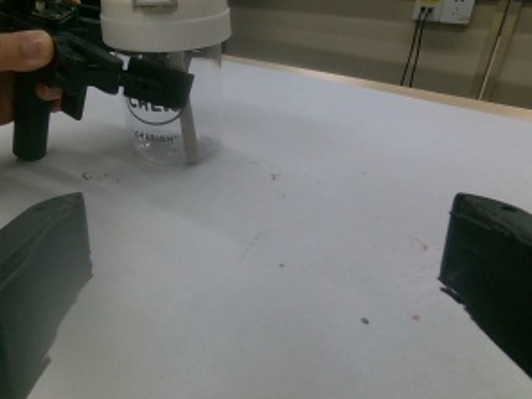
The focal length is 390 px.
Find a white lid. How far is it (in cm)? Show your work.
Location: (173, 18)
Endpoints: (101, 17), (229, 17)
Size in the image = 229 - 101 = 128 px
Physical size: about 7.8 cm
Depth = focal length * physical size / size in the image = 390 * 7.8 / 128 = 23.8 cm
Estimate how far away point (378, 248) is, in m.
0.20
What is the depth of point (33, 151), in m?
0.29
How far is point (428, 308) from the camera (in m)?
0.17
